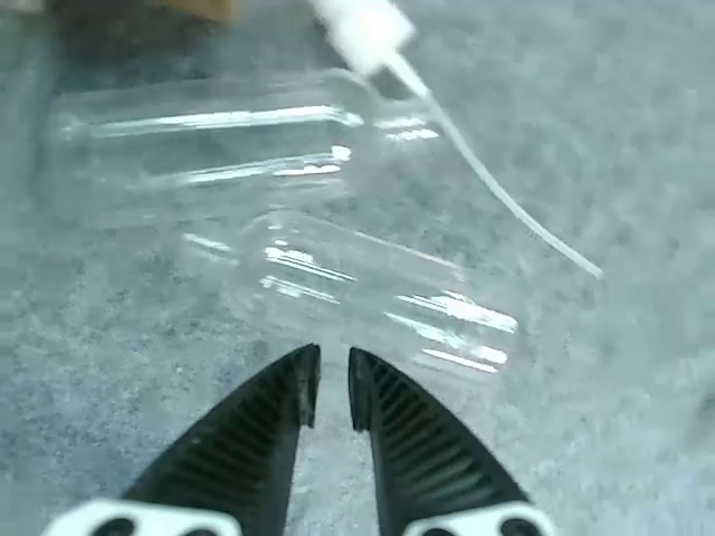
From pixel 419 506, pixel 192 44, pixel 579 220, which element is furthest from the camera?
pixel 579 220

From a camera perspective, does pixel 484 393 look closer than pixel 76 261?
No

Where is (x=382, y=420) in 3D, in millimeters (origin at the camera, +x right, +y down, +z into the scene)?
(3, 32, 105)

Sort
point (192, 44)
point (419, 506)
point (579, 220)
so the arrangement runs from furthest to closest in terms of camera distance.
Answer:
point (579, 220), point (192, 44), point (419, 506)

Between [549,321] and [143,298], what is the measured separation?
15.9 centimetres

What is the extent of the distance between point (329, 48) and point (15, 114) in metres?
0.112

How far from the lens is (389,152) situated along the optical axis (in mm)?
187

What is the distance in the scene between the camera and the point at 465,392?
20.9 cm

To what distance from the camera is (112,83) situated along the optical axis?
0.175 m

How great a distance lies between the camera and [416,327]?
0.661 ft

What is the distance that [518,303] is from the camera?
203 millimetres

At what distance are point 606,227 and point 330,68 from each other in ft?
0.400

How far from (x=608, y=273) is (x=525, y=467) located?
0.090 metres

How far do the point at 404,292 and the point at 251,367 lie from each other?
6.8 centimetres

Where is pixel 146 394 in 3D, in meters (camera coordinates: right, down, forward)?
(-0.087, 0.049, 0.198)

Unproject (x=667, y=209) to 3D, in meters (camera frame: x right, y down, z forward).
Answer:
(0.117, -0.023, 0.199)

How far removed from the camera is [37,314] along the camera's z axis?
0.188m

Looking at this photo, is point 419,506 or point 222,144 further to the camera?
point 222,144

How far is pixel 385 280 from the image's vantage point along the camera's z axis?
19.7cm

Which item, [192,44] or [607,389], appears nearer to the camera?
[192,44]

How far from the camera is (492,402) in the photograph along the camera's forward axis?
0.691 ft

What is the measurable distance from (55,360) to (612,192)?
0.223 m

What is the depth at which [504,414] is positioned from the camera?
0.212m
